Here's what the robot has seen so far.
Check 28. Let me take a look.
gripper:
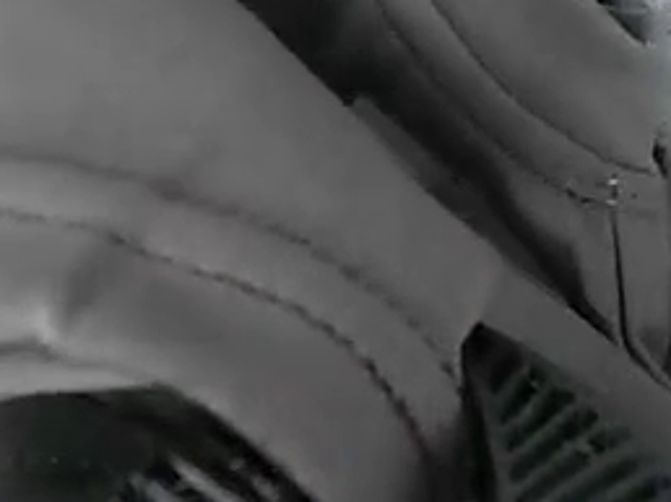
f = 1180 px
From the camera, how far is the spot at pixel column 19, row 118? 12.1 cm
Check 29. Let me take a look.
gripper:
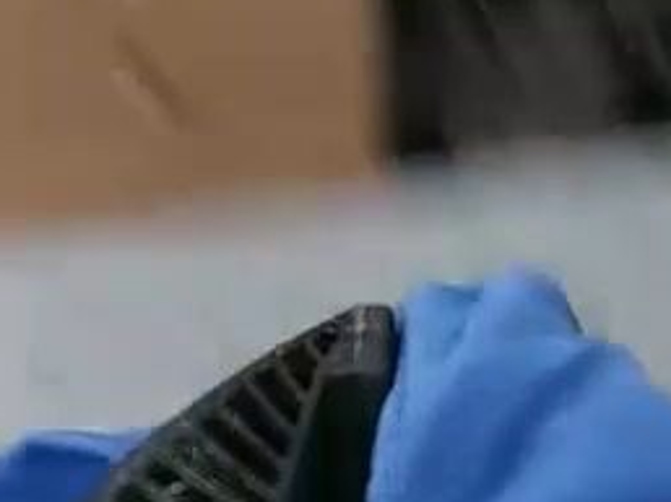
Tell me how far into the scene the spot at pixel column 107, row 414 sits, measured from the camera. 47.2 cm
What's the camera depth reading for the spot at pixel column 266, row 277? 50.7 cm
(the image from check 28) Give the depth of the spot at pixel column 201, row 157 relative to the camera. 12.2 cm
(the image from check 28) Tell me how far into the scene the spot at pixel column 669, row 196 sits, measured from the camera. 19.3 cm
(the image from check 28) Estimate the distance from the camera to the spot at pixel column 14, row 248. 11.7 cm
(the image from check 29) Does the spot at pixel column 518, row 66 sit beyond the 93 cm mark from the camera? yes
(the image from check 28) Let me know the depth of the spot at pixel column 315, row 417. 11.3 cm
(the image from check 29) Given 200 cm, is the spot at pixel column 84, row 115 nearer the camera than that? yes
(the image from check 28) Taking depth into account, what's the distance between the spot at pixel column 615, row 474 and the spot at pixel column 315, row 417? 3.0 cm
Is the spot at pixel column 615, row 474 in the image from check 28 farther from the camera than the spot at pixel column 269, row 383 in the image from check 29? no
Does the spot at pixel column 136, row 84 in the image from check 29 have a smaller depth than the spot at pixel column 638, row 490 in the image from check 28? no
